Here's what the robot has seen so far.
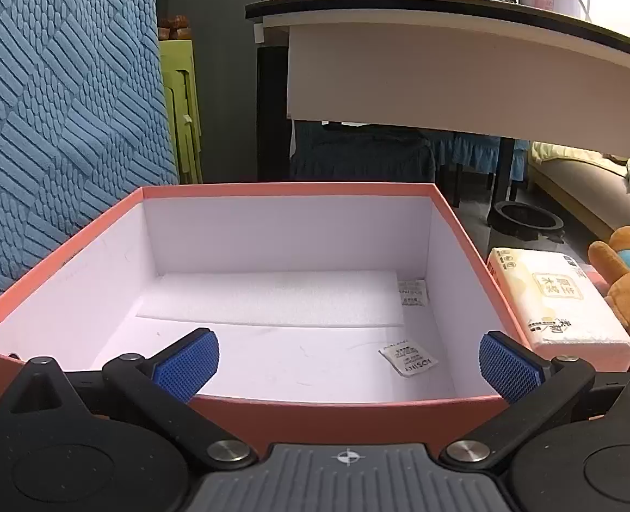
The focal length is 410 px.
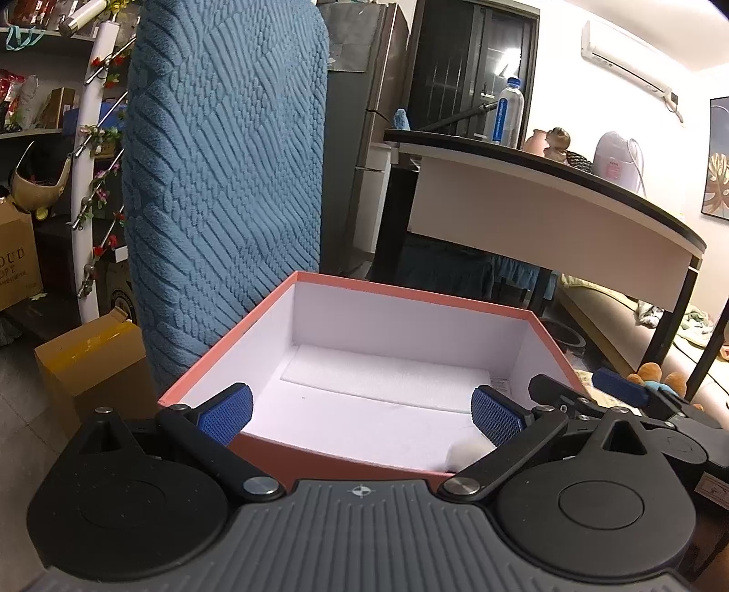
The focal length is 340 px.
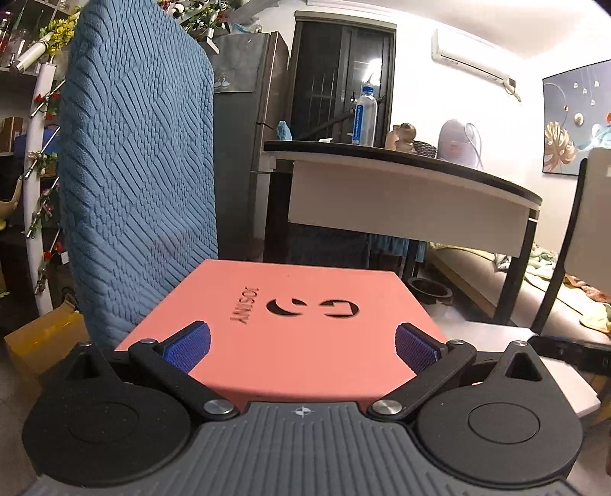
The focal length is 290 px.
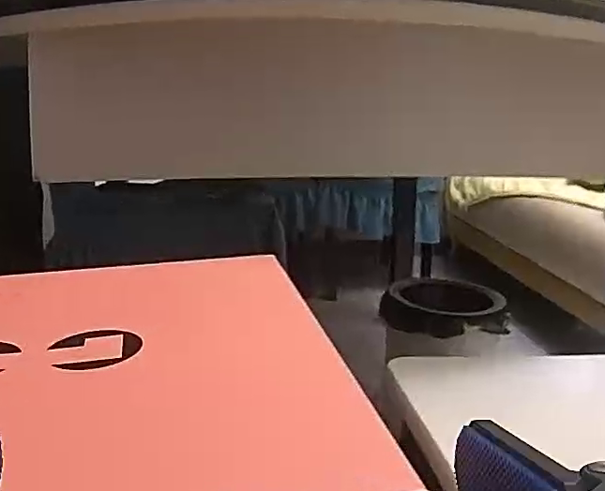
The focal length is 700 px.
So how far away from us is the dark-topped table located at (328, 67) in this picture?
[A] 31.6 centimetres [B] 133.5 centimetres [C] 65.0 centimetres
C
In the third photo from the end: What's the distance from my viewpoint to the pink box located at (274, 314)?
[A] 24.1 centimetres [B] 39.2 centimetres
B
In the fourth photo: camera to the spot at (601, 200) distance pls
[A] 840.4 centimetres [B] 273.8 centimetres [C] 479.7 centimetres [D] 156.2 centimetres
D
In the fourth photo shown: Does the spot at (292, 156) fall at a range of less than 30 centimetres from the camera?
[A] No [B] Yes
A
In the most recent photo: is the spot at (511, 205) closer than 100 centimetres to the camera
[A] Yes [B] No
B
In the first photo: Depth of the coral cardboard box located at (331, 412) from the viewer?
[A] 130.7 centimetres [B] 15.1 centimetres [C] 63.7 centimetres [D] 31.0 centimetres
B
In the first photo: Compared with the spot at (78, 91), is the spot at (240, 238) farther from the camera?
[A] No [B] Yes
B
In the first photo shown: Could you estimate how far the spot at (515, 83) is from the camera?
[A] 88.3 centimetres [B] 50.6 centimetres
B
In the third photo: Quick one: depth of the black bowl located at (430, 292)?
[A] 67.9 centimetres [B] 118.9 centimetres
B
